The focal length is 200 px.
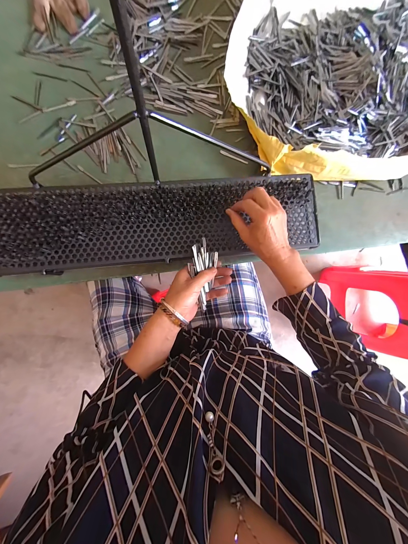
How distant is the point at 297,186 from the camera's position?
398 millimetres

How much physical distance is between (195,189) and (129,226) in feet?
0.46

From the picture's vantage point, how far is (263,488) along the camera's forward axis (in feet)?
0.56

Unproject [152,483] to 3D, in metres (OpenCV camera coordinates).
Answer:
(-0.047, 0.191, 0.185)

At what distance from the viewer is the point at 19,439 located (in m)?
1.06

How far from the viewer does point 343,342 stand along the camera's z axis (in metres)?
0.31

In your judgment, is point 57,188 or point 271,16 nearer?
point 57,188

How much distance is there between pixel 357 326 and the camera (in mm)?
1194

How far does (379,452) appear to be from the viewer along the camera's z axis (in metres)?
0.18

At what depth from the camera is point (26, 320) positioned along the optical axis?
102.3 centimetres

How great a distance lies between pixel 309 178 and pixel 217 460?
467mm

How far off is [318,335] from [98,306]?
1.548ft

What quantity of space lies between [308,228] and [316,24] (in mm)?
507

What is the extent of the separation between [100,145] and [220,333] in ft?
1.54

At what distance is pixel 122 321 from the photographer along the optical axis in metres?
0.47

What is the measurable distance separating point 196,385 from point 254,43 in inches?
27.25

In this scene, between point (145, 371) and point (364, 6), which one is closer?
point (145, 371)

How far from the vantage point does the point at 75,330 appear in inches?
42.04

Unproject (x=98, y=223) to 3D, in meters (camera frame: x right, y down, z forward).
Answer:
(-0.186, -0.085, 0.360)

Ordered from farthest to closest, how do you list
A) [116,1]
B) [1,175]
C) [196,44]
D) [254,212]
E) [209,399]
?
[196,44]
[1,175]
[254,212]
[209,399]
[116,1]

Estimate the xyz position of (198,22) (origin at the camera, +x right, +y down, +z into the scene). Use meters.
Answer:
(-0.012, -0.564, 0.462)

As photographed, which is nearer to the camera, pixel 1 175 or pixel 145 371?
pixel 145 371

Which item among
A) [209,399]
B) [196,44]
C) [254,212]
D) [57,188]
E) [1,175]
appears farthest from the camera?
[196,44]
